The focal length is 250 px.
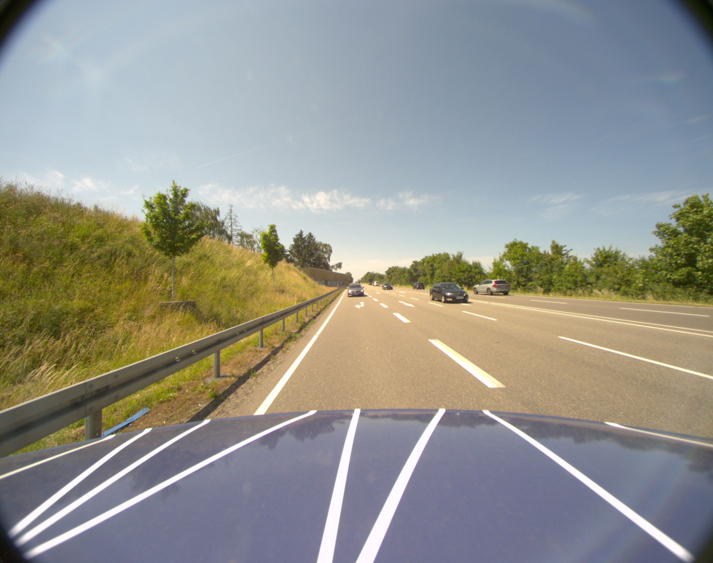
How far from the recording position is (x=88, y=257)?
9488 millimetres

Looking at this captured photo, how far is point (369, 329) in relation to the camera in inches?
354

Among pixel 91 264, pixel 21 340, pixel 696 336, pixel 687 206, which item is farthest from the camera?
pixel 687 206

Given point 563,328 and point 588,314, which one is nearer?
point 563,328

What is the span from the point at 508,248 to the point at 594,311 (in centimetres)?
2466

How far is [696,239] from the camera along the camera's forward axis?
1610cm

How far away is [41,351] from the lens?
19.7 feet

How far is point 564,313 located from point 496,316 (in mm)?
3235

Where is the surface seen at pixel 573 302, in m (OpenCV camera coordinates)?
(14.20, 1.20, 16.48)

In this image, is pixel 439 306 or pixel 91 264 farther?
pixel 439 306

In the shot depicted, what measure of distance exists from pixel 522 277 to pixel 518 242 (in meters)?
4.80

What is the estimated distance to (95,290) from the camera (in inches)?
342

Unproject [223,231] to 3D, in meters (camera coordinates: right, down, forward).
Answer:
(-26.28, -10.29, 48.99)

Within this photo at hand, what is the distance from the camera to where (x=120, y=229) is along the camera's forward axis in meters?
12.2

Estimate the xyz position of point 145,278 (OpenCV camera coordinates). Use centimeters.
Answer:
(-875, -23, 1032)

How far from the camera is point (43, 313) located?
269 inches

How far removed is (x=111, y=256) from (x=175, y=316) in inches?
151

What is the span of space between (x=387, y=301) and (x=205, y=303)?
43.2ft

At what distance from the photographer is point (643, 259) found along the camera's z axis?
20276 mm

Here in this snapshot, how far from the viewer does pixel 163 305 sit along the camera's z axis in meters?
10.1

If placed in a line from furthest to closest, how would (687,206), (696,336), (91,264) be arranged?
(687,206) > (91,264) > (696,336)

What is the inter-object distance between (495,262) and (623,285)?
15549mm

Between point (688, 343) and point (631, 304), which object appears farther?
point (631, 304)
